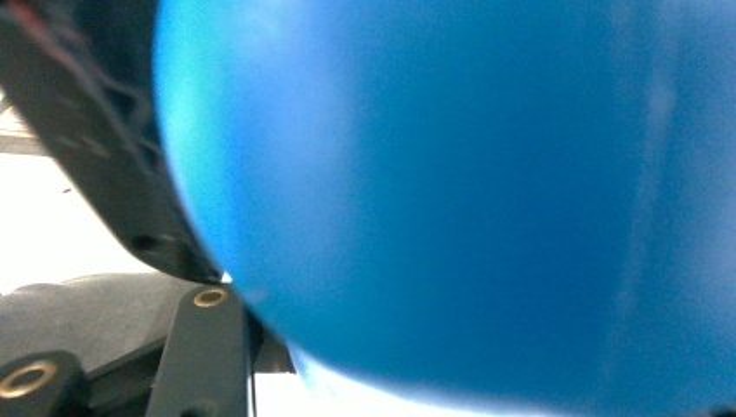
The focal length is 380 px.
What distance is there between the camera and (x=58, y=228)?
1118 millimetres

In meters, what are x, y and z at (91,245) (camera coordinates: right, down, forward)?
(-0.800, 0.106, 1.085)

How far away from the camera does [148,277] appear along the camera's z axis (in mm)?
465

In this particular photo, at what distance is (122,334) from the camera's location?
40.9cm

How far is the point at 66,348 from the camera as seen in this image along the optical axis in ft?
1.254

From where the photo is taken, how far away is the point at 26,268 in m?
1.028

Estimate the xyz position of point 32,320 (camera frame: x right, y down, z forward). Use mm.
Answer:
(-341, 113, 382)

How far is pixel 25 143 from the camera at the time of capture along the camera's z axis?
1330 millimetres

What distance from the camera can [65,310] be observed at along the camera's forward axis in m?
0.402

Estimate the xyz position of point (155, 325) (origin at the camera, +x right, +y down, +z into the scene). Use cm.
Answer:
(-24.0, 13.2, 42.5)

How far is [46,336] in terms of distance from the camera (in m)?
0.379

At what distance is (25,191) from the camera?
119.9 cm
